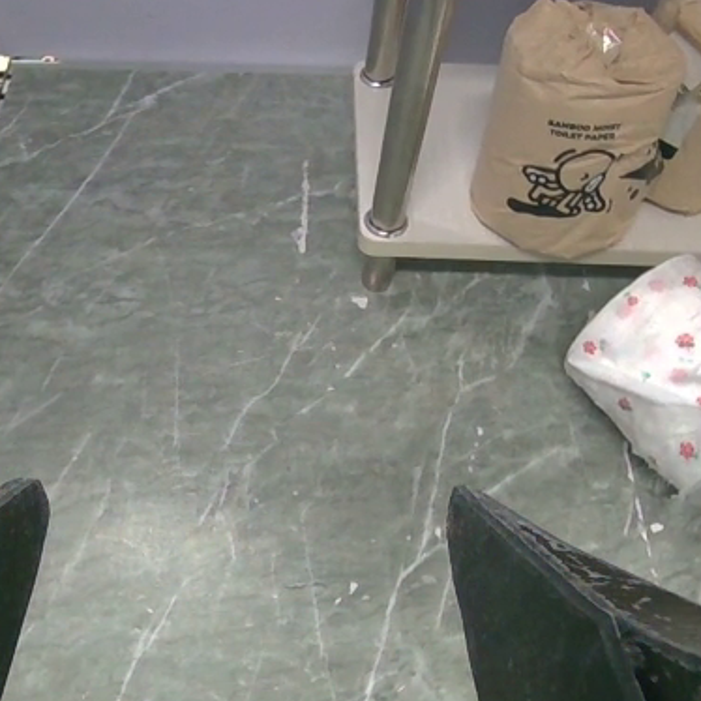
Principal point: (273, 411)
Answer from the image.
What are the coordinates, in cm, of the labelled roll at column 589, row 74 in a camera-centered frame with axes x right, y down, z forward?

17.5, -18.7, 40.4

